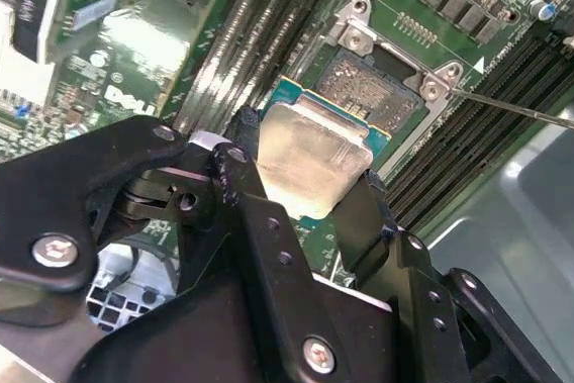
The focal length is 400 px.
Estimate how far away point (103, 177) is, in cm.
8.1
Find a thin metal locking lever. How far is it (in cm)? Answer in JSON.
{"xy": [522, 110], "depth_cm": 15.1}
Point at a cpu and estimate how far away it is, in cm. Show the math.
Location: (312, 153)
Edge pixels: (259, 129), (354, 183)
Apparent size = sqrt((354 - 259)^2 + (183 - 129)^2) = 109 px
True size: about 4.1 cm
Distance from the camera = focal length * true size / apparent size = 400 * 4.1 / 109 = 15.0 cm
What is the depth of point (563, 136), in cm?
20.2
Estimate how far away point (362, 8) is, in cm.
17.7
